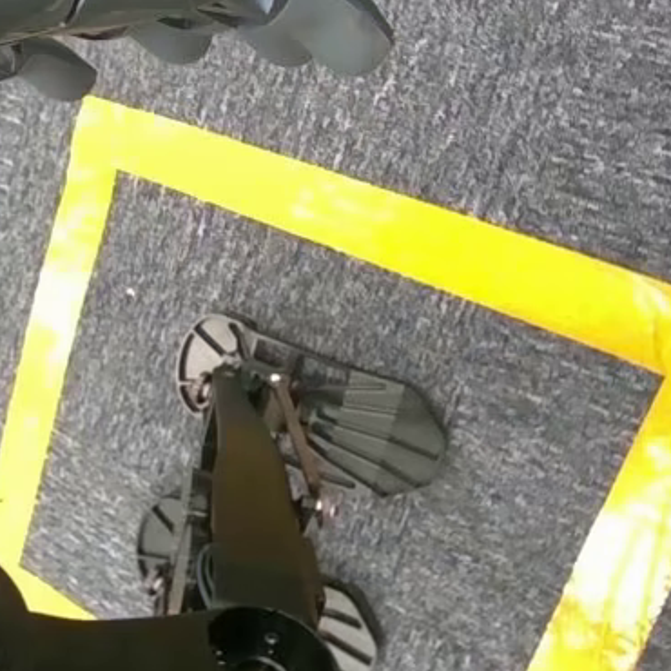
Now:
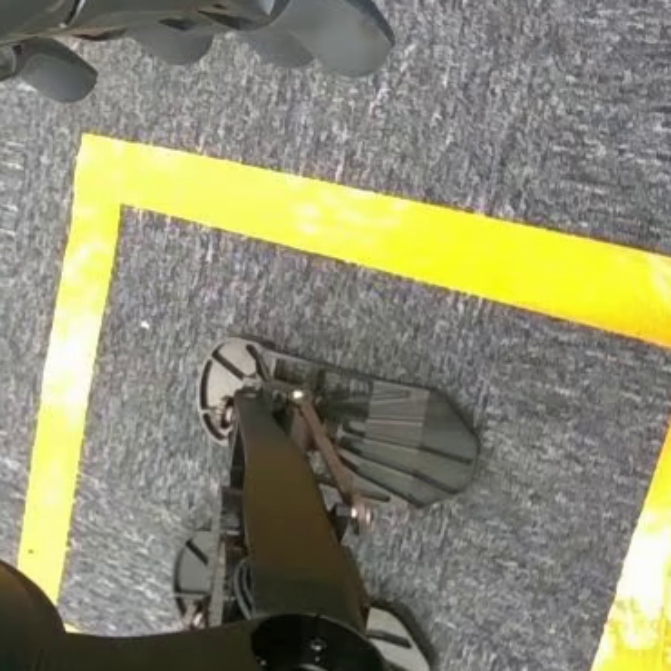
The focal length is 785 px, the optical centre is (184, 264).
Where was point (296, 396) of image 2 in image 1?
[273, 379]
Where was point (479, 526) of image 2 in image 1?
[439, 519]
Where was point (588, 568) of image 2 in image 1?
[539, 569]
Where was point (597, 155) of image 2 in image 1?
[595, 170]
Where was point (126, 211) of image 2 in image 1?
[121, 177]
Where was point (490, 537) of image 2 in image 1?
[448, 531]
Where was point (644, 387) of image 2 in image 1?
[613, 402]
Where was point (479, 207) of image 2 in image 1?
[473, 210]
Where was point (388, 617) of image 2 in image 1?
[342, 597]
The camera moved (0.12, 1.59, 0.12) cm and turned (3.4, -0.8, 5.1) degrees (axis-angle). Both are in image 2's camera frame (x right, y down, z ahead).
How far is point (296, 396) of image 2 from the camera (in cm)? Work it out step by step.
In image 1: (273, 379)
Lens distortion: small
Without the rotation = (273, 379) rotated by (-3.4, 0.8, -5.1) degrees = (297, 418)
Parallax in y = 418 - 396 = 22 px
Pixels from centre = 418 - 264 = 154 px
Depth = (focal length * move down - pixels from centre * move ahead) / parallax = (785 * 1.59 - 154 * 0.12) / 22 = (1248.15 - 18.48) / 22 = 1229.67 / 22 = 55.9 cm
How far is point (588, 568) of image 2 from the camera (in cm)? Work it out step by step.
In image 1: (539, 569)
Lens distortion: small
Without the rotation = (539, 569) rotated by (-3.4, 0.8, -5.1) degrees = (590, 591)
Parallax in y = 591 - 568 = 23 px
Pixels from centre = 591 - 264 = 327 px
Depth = (focal length * move down - pixels from centre * move ahead) / parallax = (785 * 1.59 - 327 * 0.12) / 23 = (1248.15 - 39.24) / 23 = 1208.91 / 23 = 52.6 cm
